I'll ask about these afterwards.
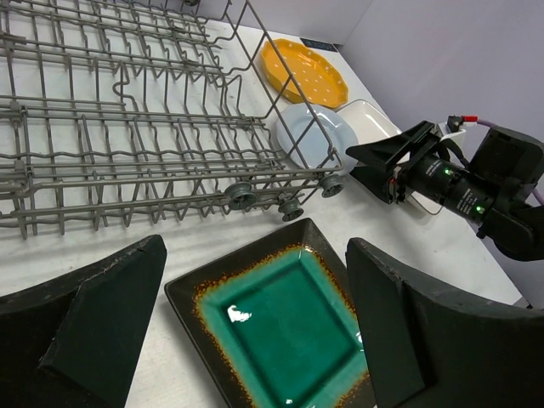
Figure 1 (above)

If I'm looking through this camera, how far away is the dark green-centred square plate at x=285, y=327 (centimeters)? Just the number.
35.3

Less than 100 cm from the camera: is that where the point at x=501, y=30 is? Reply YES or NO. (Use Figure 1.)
YES

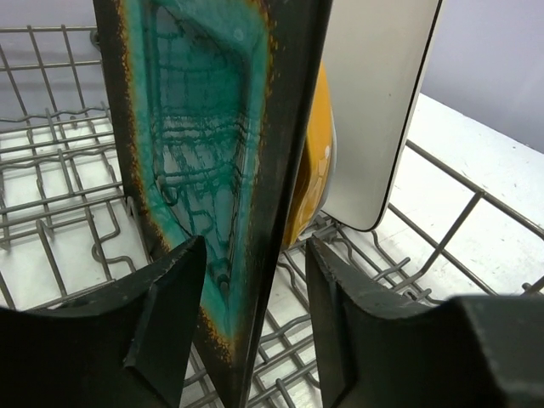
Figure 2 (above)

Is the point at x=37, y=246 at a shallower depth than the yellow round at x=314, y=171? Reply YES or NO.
NO

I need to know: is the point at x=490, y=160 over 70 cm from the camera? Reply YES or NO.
NO

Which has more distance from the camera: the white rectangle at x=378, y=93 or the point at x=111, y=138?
point at x=111, y=138

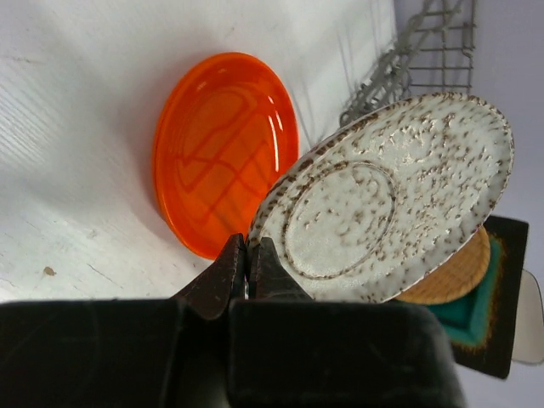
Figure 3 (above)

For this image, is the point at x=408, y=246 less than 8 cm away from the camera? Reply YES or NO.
NO

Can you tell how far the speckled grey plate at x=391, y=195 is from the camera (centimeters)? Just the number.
16.9

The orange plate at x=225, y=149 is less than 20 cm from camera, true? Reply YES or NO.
NO

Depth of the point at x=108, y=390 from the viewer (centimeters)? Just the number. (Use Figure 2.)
6.8

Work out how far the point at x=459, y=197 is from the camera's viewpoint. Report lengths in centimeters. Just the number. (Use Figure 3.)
19.3

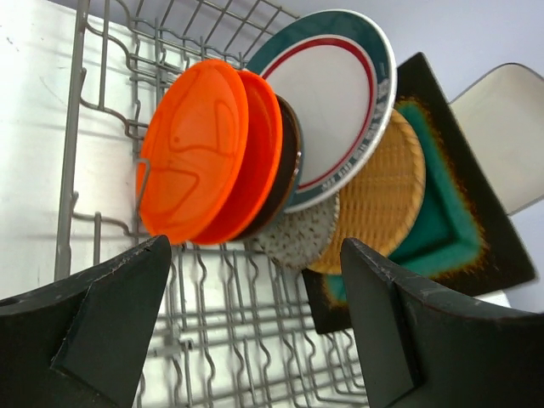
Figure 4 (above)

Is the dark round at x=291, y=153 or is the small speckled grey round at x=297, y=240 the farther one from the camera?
small speckled grey round

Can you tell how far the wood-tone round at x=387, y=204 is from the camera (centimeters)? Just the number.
30.0

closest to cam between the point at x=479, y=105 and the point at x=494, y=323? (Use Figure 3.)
point at x=479, y=105

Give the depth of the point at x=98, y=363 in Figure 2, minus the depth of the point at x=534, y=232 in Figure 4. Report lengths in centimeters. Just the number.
-61.4

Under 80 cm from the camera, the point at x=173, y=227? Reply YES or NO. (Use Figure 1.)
YES

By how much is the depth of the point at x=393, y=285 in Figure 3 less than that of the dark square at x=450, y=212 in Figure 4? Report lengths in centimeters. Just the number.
6.9

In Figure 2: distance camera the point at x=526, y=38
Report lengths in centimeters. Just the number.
48.0

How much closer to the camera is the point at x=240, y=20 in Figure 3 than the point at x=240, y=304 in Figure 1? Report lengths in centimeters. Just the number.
9.6

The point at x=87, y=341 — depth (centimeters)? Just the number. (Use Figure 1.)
8.9

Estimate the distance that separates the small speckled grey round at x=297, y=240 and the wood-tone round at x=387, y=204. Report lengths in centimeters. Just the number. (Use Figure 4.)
8.8

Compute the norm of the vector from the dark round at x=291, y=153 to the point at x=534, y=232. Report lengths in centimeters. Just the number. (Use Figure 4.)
67.8

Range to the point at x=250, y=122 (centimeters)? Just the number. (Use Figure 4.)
25.4

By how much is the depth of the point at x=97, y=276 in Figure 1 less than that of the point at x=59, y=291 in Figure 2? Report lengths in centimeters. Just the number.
12.7

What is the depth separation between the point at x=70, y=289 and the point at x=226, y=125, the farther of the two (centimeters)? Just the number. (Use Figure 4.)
15.0

